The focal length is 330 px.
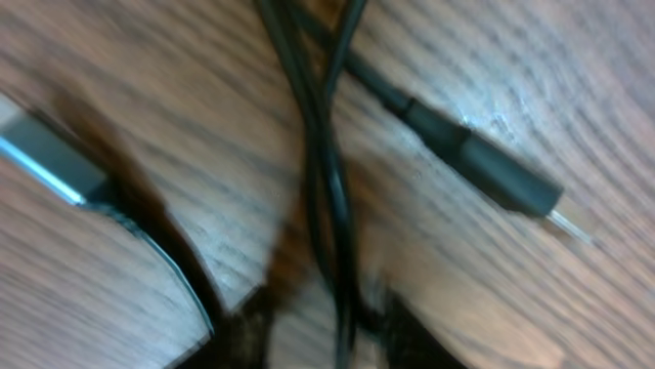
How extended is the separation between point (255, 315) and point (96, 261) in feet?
0.18

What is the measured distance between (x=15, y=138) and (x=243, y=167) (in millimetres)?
48

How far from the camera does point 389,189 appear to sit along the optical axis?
0.276 ft

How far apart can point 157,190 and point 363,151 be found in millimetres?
54

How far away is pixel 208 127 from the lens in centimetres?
8.0

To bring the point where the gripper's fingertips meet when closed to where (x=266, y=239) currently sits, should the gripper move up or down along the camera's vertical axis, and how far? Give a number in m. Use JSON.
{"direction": "up", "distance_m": 0.019}

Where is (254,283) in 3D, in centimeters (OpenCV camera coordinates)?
(-2.1, 2.8, 9.5)

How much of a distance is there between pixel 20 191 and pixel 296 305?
0.264 feet

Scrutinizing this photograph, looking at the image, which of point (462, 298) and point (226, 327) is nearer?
point (226, 327)

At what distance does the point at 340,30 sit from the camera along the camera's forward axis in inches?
2.79

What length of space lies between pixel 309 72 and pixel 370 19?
17 mm

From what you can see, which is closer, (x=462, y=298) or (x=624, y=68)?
(x=624, y=68)

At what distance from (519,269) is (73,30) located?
12.5cm

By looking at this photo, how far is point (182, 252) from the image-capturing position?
0.303 ft

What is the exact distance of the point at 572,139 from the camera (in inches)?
3.09

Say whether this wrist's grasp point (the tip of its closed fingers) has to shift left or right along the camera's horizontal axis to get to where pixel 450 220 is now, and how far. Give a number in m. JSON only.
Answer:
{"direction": "right", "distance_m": 0.033}

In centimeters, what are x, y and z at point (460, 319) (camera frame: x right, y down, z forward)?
(3.9, 4.0, 9.8)

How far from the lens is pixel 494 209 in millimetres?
85

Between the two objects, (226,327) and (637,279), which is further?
(637,279)

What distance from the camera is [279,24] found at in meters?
0.07

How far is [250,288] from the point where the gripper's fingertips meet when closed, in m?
0.02

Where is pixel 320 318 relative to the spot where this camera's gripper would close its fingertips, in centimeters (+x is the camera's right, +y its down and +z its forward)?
(-0.1, 0.6, 0.4)

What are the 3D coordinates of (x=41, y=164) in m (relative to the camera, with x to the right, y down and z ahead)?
(-0.064, -0.005, 0.073)

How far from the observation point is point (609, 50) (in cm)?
7.2

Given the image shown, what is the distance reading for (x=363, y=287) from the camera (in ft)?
0.31
